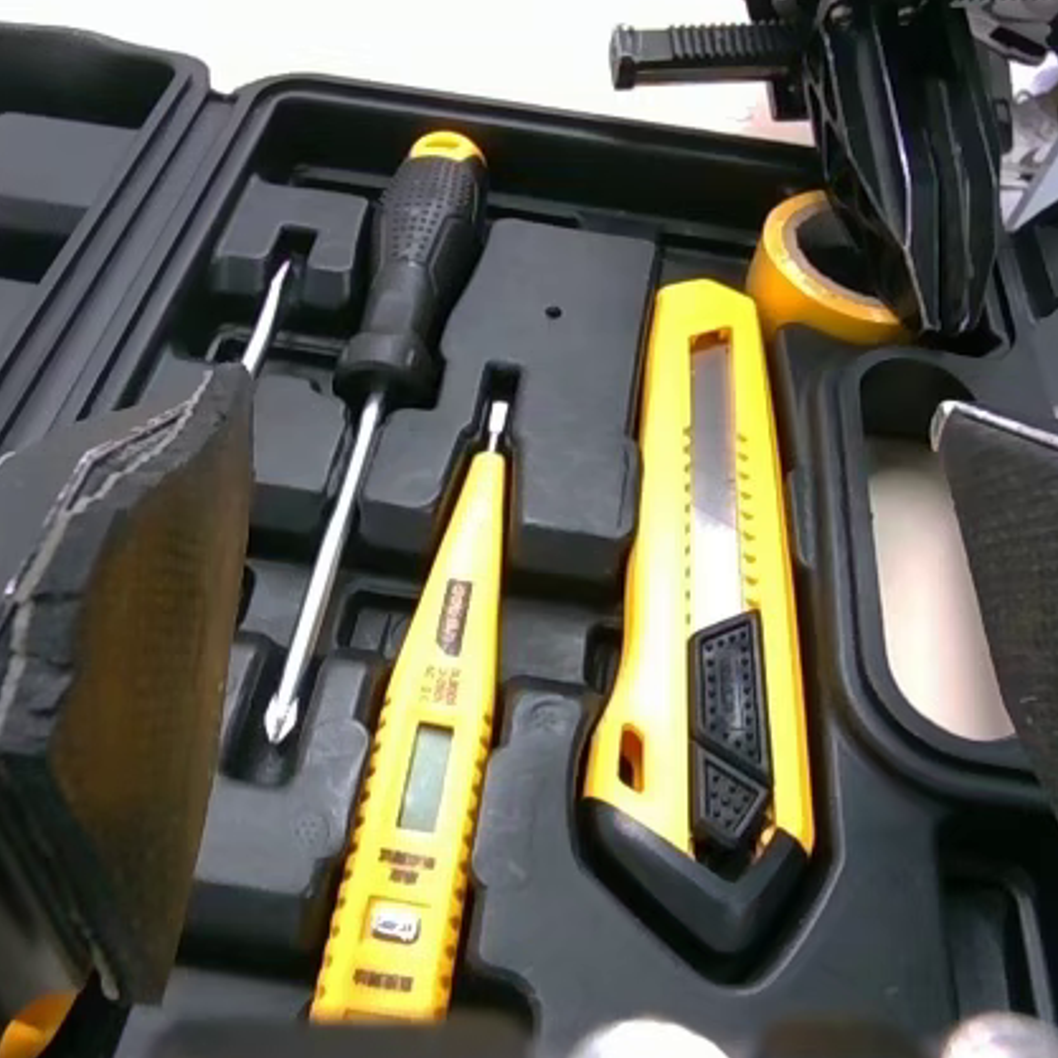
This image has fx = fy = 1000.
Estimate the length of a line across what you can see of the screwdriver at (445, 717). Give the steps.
True size ≈ 1.7 cm
Edges: (383, 705), (490, 726)
Size in pixels = √((490 - 383)² + (726 - 705)²) = 109 px
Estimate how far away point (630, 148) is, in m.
0.243
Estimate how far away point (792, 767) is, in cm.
15.4
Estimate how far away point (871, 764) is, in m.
0.154
